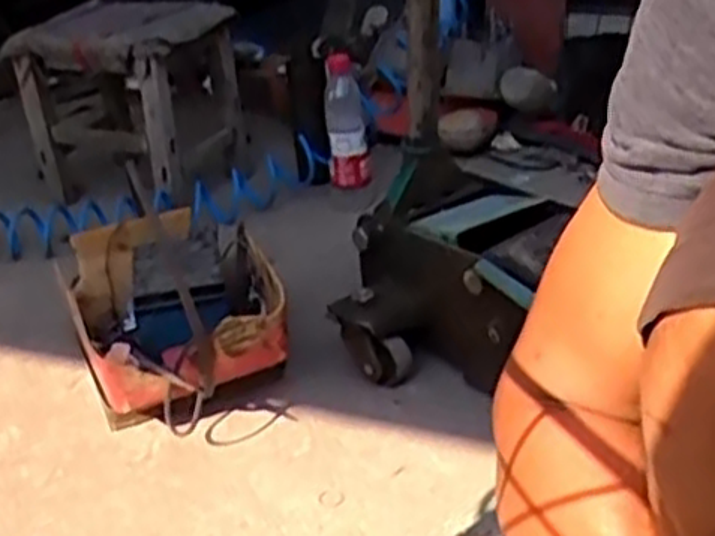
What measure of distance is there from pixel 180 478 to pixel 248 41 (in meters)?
0.773

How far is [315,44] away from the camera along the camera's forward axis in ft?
5.288

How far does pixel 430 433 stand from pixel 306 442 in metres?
0.121

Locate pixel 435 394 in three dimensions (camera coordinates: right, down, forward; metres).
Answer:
(0.079, 0.128, 0.969)

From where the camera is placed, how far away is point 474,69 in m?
1.465

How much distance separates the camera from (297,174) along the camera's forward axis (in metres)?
1.381

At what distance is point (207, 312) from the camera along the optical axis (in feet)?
3.122

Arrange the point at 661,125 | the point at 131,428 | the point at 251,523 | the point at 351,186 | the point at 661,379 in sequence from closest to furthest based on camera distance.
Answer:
the point at 661,379
the point at 661,125
the point at 251,523
the point at 131,428
the point at 351,186

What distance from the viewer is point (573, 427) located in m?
0.379

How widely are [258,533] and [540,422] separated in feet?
1.666

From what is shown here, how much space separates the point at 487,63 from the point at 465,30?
7.4 cm

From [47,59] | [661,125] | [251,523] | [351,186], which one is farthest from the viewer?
[351,186]

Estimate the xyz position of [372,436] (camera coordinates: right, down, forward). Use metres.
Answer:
(0.015, 0.163, 0.929)

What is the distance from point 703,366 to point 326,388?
0.780 meters

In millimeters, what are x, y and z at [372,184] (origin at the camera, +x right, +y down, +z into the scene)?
(21, -115, 1327)

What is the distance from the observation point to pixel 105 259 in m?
1.067

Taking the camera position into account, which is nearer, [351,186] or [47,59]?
[47,59]

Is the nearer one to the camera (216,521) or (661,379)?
(661,379)

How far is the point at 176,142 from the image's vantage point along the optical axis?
4.155 feet

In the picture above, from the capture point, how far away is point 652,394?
0.264 m

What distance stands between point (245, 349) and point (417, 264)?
7.56 inches

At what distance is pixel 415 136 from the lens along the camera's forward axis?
3.234 feet

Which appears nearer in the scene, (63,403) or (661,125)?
(661,125)
